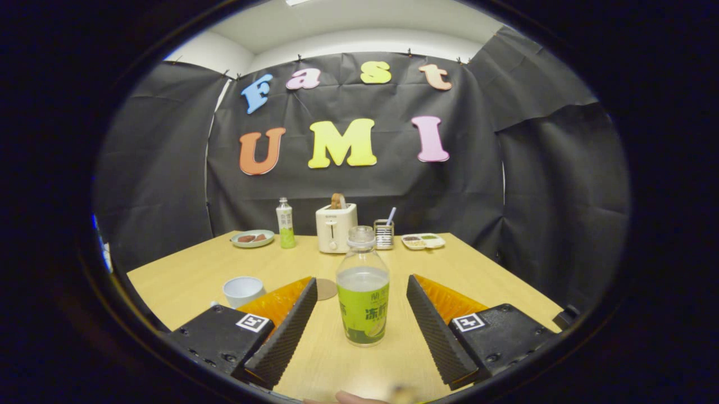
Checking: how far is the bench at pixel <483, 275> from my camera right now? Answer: Seen from the camera, the bench at pixel <483, 275> lies at a depth of 347 mm.
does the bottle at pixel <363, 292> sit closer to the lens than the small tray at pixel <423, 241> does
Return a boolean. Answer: true
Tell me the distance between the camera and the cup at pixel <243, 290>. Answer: From the viewpoint of this photo, the cup at pixel <243, 290> is 211 mm away.
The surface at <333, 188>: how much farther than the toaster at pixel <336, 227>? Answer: The additional distance from the camera to the surface at <333, 188>, beyond the toaster at pixel <336, 227>, is 272 mm.
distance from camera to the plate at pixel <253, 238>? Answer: The range from the camera to the plate at pixel <253, 238> is 678 mm.
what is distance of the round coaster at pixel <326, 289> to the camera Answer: The depth at the round coaster at pixel <326, 289> is 368 mm.
